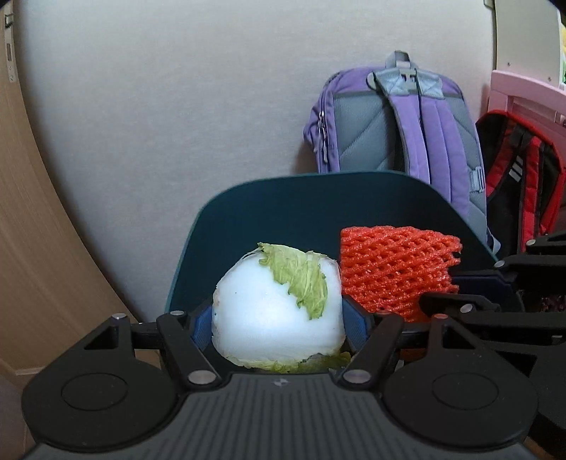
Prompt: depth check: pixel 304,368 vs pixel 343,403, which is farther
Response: Pixel 304,368

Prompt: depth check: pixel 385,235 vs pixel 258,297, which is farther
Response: Pixel 385,235

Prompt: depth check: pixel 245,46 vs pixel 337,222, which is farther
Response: Pixel 245,46

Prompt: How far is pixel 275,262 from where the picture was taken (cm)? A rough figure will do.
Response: Approx. 15 centimetres

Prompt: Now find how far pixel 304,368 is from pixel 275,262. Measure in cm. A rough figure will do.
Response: Approx. 6 centimetres

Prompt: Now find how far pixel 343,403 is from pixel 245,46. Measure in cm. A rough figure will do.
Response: Approx. 47 centimetres

